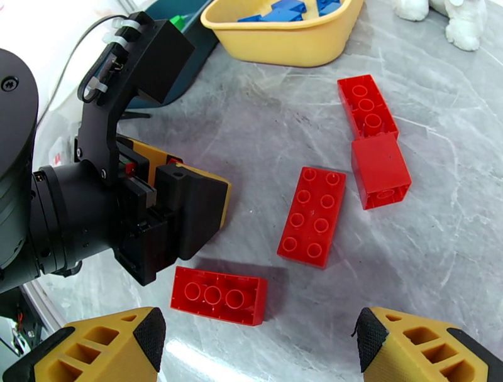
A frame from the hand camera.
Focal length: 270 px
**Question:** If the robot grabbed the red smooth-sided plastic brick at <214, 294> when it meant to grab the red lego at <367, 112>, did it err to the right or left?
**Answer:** left

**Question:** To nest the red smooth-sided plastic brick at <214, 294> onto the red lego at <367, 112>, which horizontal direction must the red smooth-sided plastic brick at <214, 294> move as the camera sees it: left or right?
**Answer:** right

